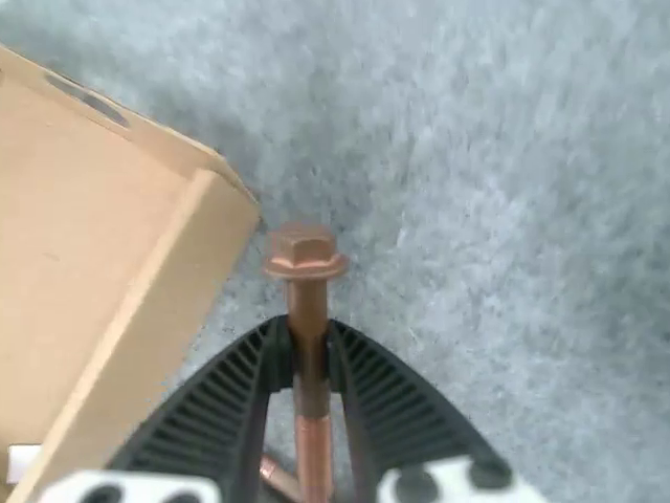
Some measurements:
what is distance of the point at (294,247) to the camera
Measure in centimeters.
11.4 cm.
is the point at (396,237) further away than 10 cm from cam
Yep.
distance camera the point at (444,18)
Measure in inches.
9.5 in.
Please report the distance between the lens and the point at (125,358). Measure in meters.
0.178 m.
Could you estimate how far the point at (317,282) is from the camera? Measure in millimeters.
119 mm.
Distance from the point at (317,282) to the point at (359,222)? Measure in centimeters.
11.8 cm.
